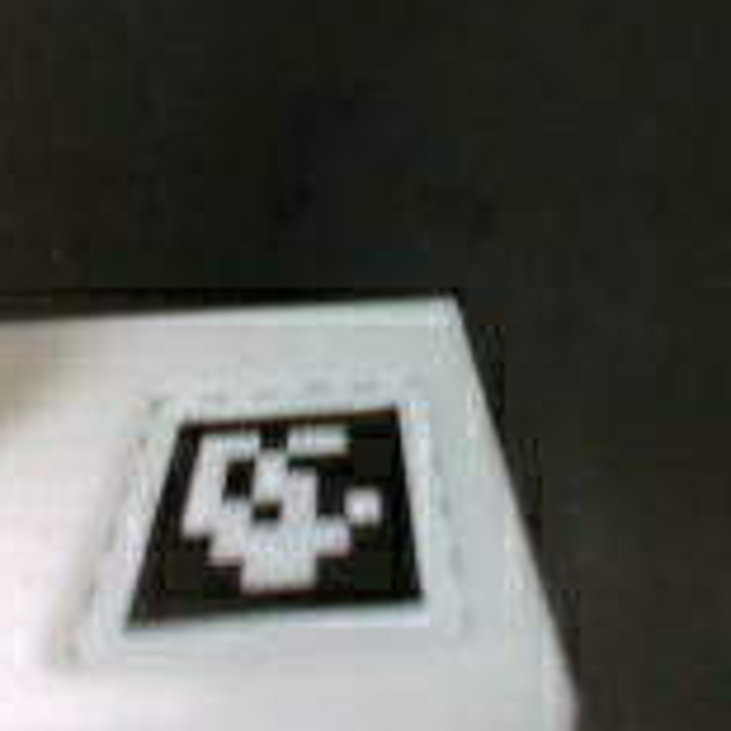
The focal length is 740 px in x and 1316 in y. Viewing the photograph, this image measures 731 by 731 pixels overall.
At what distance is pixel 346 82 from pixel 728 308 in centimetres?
7.7

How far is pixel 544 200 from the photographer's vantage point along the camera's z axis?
13.6cm

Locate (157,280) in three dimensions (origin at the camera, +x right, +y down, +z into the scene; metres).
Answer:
(-0.037, -0.009, 0.133)

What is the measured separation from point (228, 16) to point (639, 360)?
84 millimetres

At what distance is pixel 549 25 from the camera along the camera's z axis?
0.130 m

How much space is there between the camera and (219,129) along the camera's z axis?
0.423 feet

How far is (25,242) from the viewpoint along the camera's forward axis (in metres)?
0.131

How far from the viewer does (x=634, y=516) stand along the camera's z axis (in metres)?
0.149

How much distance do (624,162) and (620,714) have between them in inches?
2.60

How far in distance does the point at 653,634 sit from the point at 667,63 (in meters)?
0.065

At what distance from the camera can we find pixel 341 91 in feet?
0.424

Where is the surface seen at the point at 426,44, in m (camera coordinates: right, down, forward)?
(0.011, -0.031, 0.129)

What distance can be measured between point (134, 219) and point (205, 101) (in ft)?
0.057

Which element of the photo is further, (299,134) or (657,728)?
(657,728)

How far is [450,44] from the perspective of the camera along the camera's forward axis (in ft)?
0.423

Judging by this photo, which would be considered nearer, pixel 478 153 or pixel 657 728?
pixel 478 153

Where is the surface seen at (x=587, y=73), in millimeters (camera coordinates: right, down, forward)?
(39, -29, 132)

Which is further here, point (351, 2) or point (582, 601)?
point (582, 601)

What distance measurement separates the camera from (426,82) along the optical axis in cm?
13.0

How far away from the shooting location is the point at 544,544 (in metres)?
0.149

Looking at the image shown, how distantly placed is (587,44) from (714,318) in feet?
0.131
